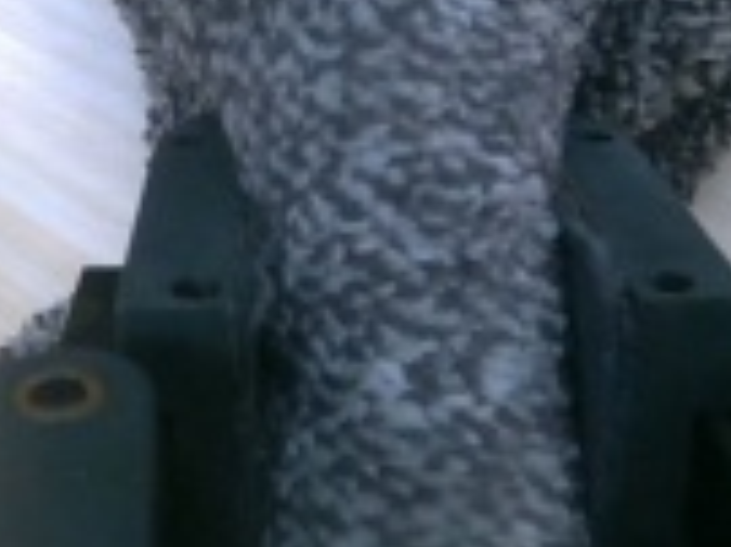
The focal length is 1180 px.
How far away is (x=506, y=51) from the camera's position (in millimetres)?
83

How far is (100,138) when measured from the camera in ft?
0.45

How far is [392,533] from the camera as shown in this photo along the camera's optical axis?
0.07m

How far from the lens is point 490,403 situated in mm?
77

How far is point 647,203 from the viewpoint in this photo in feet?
0.28

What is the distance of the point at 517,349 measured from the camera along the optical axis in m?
0.08

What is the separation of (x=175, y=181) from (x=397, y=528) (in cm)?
3.0

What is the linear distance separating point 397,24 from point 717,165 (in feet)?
0.20

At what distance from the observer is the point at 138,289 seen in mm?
74

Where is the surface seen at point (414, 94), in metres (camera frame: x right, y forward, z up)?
(0.003, 0.080, 0.012)

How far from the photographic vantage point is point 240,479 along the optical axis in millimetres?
75

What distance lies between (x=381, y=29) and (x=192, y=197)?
0.71 inches

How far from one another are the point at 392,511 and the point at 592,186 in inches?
1.10

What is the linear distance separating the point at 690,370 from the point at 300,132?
0.03 m

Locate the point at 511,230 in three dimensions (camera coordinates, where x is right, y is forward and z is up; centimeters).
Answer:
(1.0, 8.1, 0.3)

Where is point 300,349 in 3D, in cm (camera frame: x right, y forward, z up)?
(-0.4, 8.0, -0.5)

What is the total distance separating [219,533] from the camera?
76mm
